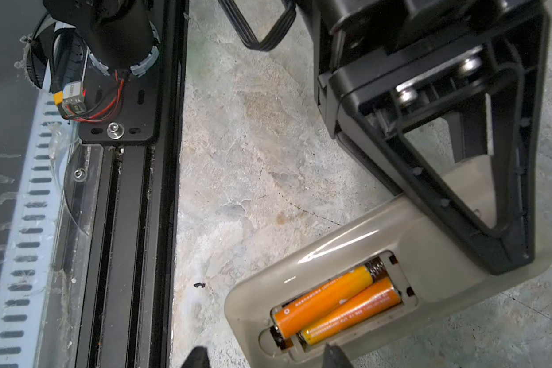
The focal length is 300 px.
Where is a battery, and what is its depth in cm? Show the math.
Pixel: (376, 299)
Edges: (301, 340), (394, 288)
Span in pixels = sqrt((394 - 301)^2 + (340 - 288)^2) = 107 px
True span: about 4.3 cm
Depth = focal length * true span / span in pixels = 300 * 4.3 / 107 = 12.1 cm
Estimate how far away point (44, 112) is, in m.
0.293
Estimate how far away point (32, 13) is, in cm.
32.7
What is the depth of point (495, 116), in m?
0.108
